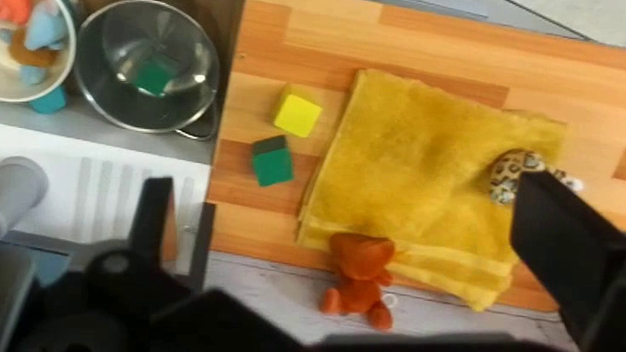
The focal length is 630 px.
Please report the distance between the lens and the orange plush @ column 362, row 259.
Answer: 53.4 cm
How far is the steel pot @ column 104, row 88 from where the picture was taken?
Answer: 54.9 cm
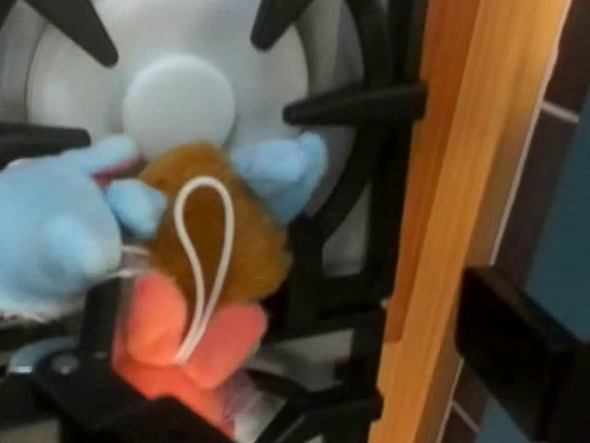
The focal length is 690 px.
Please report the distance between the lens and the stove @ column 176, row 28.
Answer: 17.4 cm
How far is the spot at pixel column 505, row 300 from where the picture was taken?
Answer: 14.2 cm
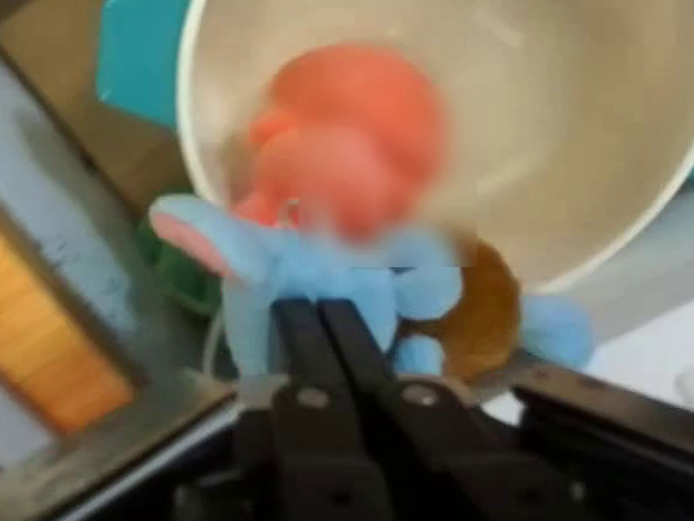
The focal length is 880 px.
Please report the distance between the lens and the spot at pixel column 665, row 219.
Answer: 24.3 cm
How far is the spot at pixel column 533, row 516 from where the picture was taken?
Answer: 9.7 cm
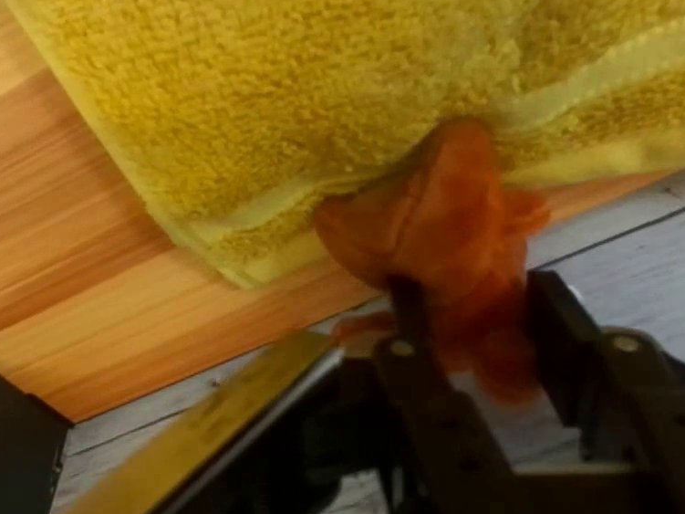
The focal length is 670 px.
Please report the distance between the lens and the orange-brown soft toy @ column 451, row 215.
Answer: 14.9 cm
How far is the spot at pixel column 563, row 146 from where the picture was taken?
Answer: 16.1 cm
